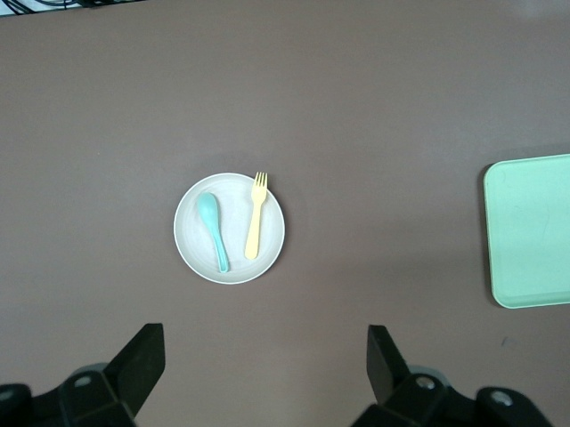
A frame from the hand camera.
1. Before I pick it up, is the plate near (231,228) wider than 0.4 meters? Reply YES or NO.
NO
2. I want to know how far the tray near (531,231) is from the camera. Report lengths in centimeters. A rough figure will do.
~61 centimeters
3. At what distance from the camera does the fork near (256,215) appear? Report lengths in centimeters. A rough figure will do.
~61 centimeters
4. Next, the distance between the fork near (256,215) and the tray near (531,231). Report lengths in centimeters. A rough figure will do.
~49 centimeters
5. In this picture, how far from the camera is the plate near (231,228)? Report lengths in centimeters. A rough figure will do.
~63 centimeters
